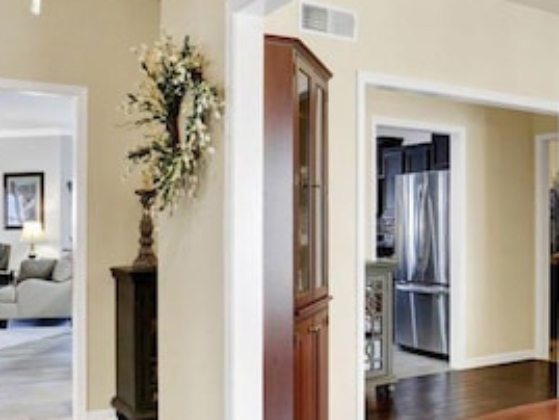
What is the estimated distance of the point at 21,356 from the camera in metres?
6.96

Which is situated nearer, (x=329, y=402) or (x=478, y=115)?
(x=329, y=402)

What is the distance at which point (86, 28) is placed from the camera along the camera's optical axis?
15.1 ft

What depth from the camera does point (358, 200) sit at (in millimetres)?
4174

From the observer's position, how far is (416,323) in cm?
683

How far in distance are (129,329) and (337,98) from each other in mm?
1895

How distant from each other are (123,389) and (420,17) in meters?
3.03

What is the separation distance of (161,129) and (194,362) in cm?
106

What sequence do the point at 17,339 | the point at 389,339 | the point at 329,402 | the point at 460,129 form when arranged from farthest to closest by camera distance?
the point at 17,339
the point at 460,129
the point at 389,339
the point at 329,402

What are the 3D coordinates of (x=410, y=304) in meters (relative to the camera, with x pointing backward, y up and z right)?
(-6.91, -0.95, 1.32)

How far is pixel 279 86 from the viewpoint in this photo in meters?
3.02

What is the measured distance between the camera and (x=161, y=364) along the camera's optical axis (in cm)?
349

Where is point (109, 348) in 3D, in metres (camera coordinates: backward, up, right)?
(-4.63, -0.91, -1.12)

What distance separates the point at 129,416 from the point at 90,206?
4.46ft

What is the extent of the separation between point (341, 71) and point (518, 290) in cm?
348

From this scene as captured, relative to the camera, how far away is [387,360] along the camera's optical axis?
5.20m

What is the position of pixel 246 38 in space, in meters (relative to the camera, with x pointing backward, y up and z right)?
(-2.81, 0.68, -0.13)

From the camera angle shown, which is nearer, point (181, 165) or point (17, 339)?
point (181, 165)

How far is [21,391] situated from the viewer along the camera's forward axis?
5445 mm

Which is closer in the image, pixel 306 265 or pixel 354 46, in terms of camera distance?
pixel 306 265

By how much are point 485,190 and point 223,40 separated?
419 centimetres

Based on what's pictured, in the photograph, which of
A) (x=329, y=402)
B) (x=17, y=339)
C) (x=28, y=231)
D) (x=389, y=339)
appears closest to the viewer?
(x=329, y=402)

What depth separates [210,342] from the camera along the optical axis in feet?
9.60
